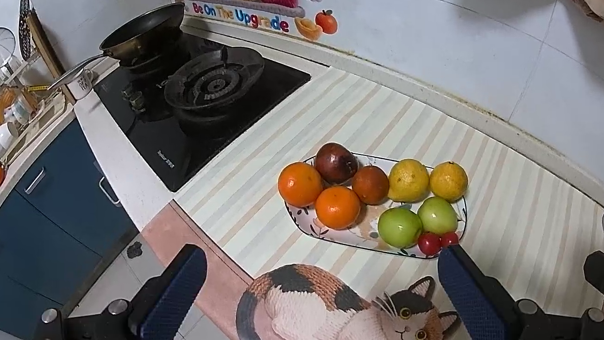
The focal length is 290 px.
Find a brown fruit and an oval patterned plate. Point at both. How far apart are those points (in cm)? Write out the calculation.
Brown fruit: pixel (335, 163), depth: about 41.0 cm
Oval patterned plate: pixel (363, 236), depth: about 39.7 cm
Gap across the image: about 11.3 cm
Depth gap = 41.0 - 39.7 = 1.3 cm
Total distance = sqrt(gap across the image^2 + depth gap^2) = sqrt(11.3^2 + 1.3^2) = 11.4 cm
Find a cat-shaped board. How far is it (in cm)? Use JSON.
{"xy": [314, 311], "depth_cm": 34.4}
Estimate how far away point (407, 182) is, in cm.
38.9
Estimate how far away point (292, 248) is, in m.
0.402
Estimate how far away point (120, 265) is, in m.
1.150
